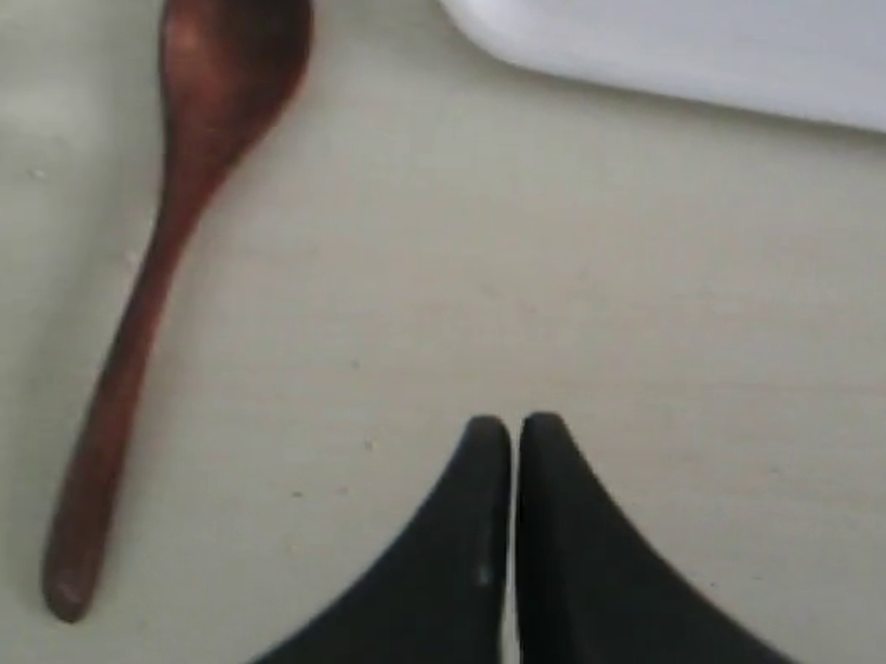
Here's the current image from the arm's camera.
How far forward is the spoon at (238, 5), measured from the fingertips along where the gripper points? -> ~12.9 centimetres
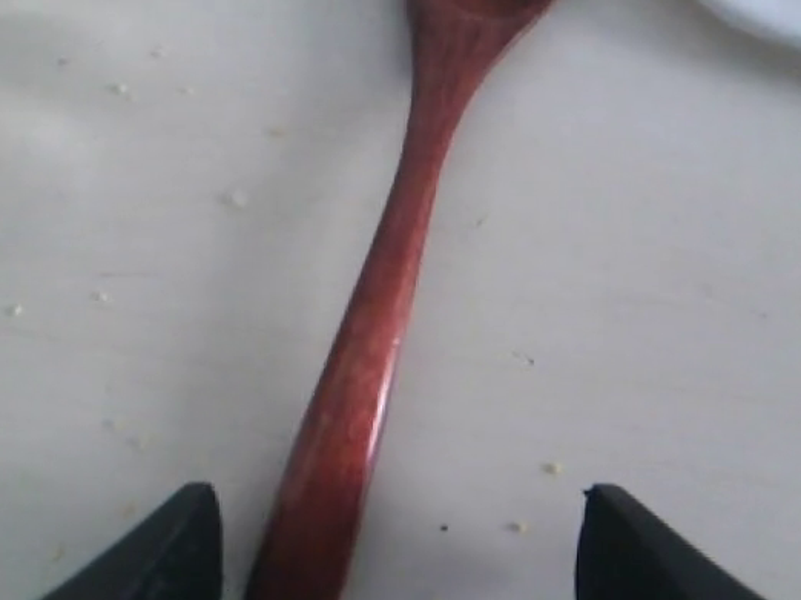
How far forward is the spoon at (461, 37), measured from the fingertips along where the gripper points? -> ~7.5 centimetres
